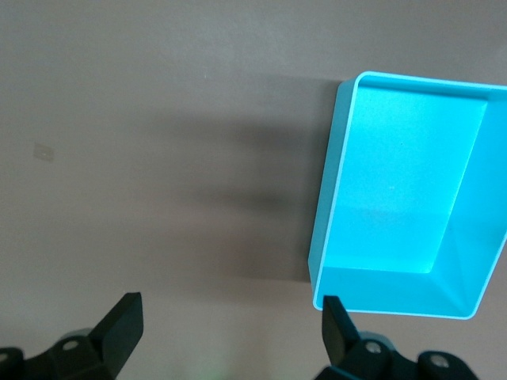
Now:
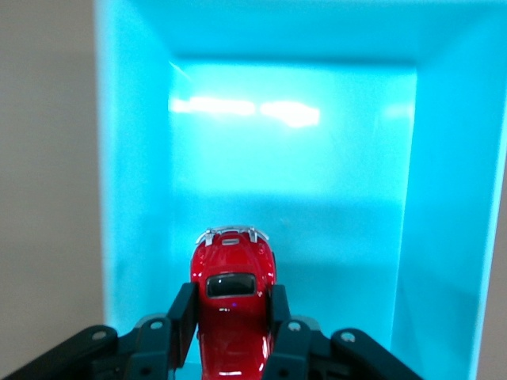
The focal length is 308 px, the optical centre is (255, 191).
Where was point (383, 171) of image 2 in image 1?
[454, 160]
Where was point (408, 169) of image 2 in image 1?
[468, 159]
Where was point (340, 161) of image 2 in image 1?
[430, 153]
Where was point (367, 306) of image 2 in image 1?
[430, 236]
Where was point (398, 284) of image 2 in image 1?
[450, 224]
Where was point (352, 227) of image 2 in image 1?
[429, 191]
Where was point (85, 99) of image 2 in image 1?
[277, 107]
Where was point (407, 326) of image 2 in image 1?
[454, 246]
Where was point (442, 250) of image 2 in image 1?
[487, 208]
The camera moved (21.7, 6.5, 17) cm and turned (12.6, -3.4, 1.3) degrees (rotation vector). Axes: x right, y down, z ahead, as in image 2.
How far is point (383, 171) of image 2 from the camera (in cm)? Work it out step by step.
Match in image 1: (454, 160)
Lens distortion: small
Without the rotation = (454, 160) rotated by (-12.6, 3.4, -1.3) degrees = (481, 223)
Parallax in x = 481 - 383 = 98 px
Pixels from centre = 481 - 255 = 226 px
Depth = (focal length * move right - pixels from centre * move ahead) / parallax = (308 * 21.7 - 226 * 17) / 98 = (6683.6 - 3842) / 98 = 2841.6 / 98 = 29.0 cm
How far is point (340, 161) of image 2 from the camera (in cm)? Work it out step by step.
Match in image 1: (430, 153)
Lens distortion: small
Without the rotation = (430, 153) rotated by (-12.6, 3.4, -1.3) degrees = (454, 217)
Parallax in x = 454 - 340 = 114 px
Pixels from centre = 454 - 255 = 199 px
Depth = (focal length * move right - pixels from centre * move ahead) / parallax = (308 * 21.7 - 199 * 17) / 114 = (6683.6 - 3383) / 114 = 3300.6 / 114 = 29.0 cm
